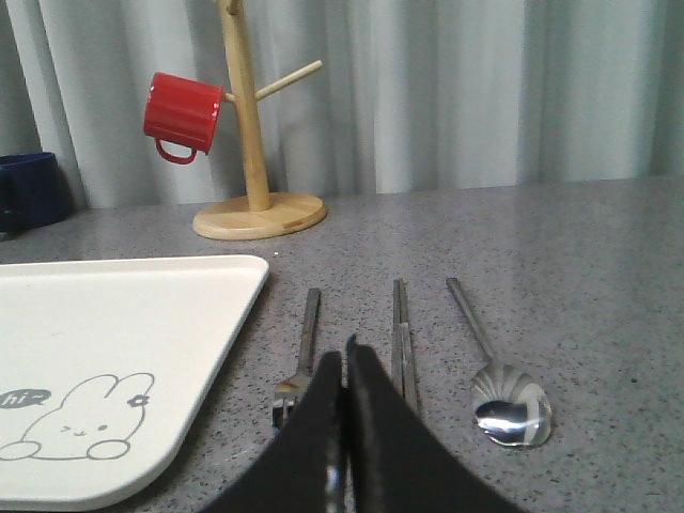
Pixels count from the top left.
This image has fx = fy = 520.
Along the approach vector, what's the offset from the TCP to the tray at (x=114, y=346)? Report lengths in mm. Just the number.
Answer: 205
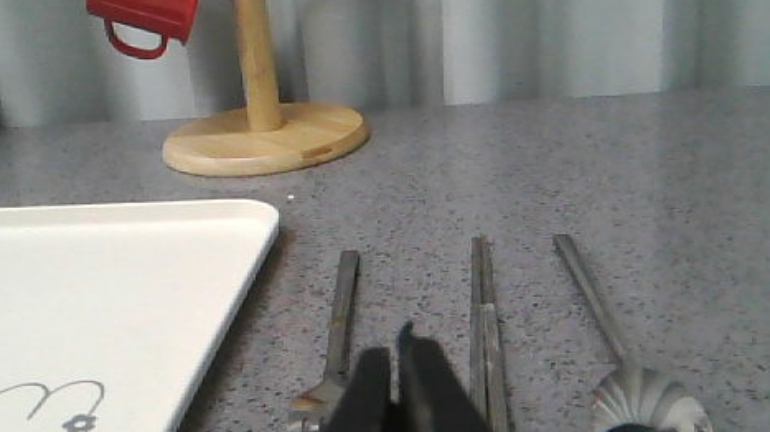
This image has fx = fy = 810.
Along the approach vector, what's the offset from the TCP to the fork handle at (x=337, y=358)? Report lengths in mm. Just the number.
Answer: 176
